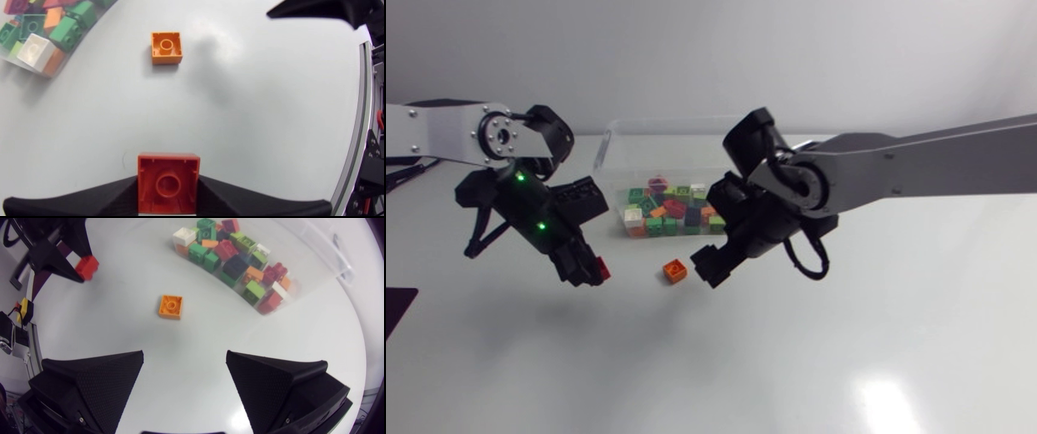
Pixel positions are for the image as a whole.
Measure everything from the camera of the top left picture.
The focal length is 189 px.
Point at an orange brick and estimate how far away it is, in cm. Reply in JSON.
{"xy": [167, 48], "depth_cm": 18.6}
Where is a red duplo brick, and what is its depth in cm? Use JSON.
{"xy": [168, 184], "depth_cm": 10.0}
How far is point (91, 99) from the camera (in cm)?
19.5
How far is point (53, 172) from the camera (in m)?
0.185
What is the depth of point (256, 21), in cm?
22.3
